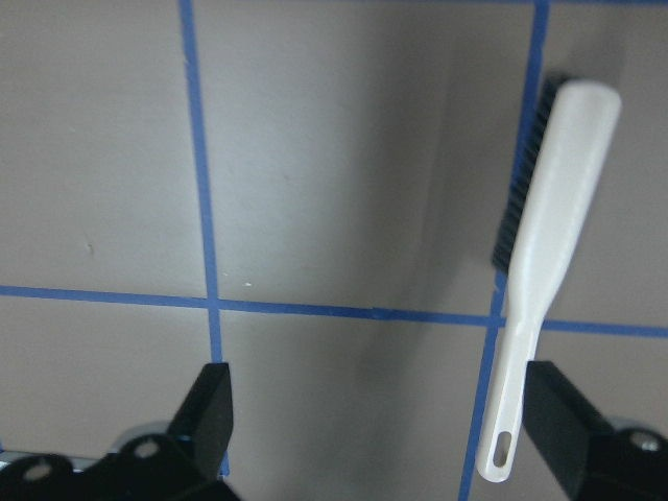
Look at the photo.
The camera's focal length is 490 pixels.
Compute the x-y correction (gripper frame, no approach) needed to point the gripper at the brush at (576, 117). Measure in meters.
0.126 m to the right; 0.088 m up

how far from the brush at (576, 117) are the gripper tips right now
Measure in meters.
0.221 m

